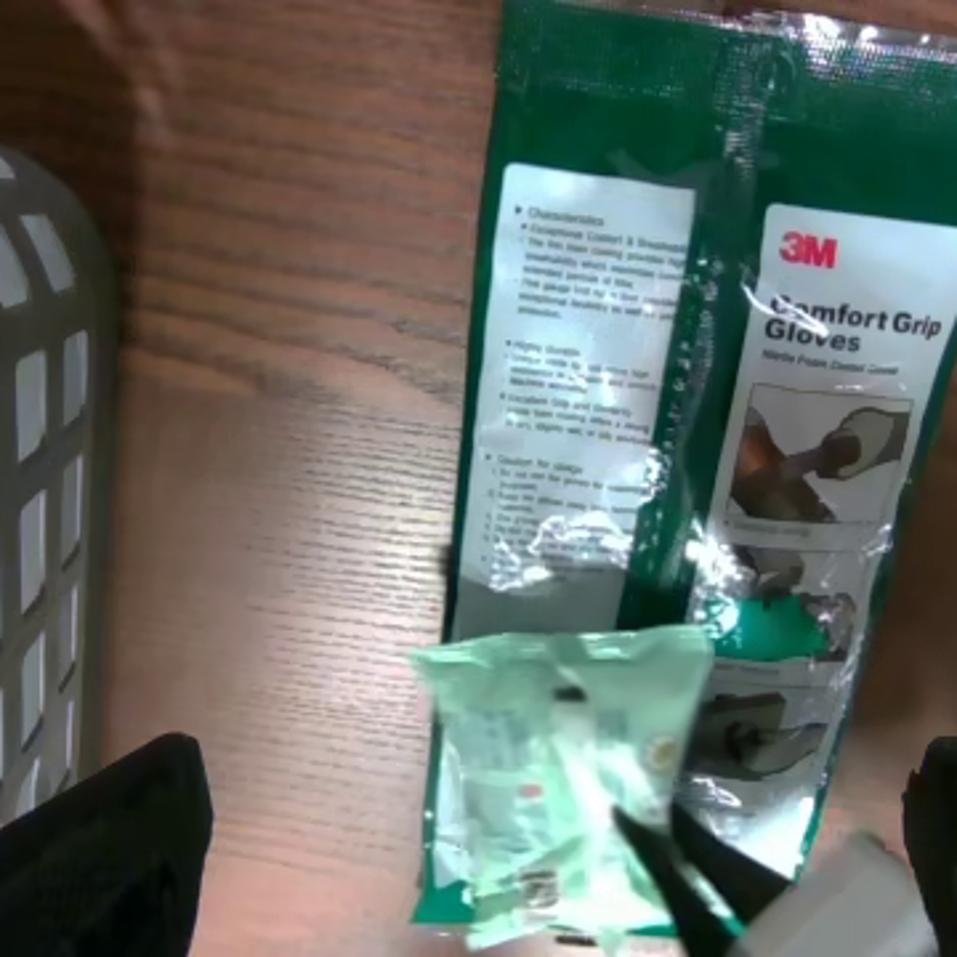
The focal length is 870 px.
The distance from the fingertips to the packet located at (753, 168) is 18.2 centimeters.
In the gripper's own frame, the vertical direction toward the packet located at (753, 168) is up.
